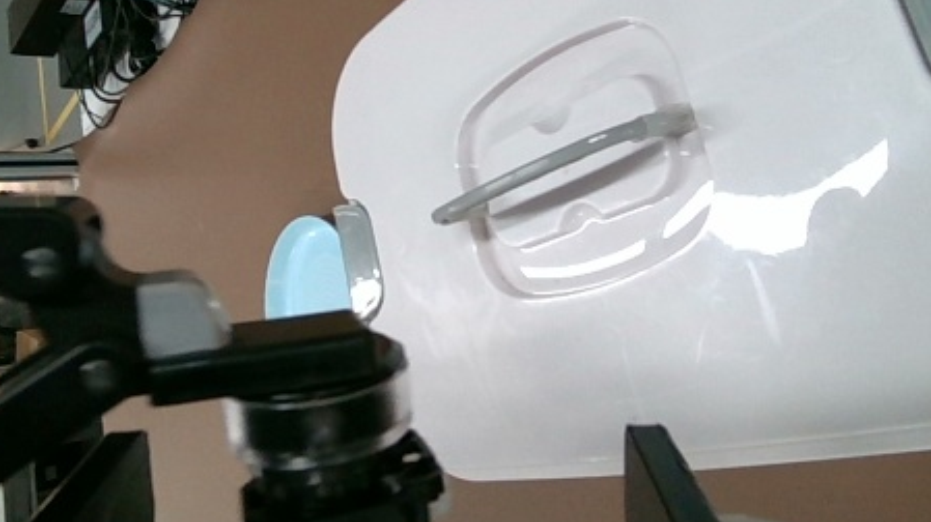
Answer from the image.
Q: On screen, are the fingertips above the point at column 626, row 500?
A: Yes.
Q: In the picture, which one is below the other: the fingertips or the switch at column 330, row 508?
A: The switch at column 330, row 508.
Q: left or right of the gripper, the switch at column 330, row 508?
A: Left.
